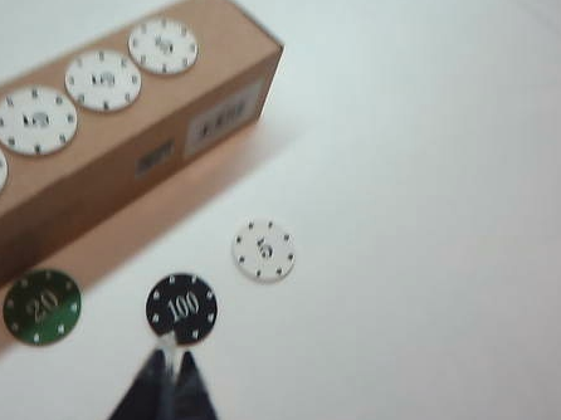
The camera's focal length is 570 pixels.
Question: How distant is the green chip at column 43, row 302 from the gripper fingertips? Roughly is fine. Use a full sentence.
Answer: The green chip at column 43, row 302 sits 22 centimetres from the gripper's fingertips.

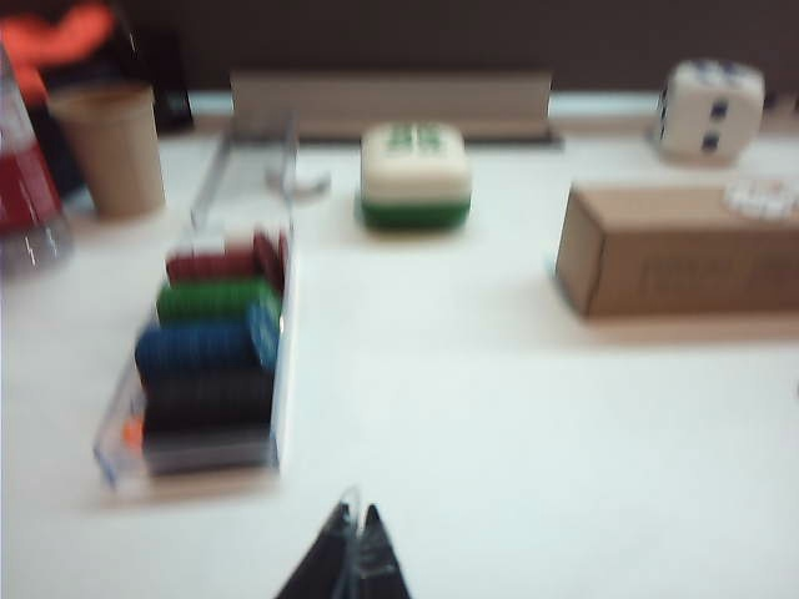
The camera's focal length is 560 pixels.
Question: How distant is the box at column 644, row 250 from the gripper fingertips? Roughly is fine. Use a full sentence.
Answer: The box at column 644, row 250 sits 28 centimetres from the gripper's fingertips.

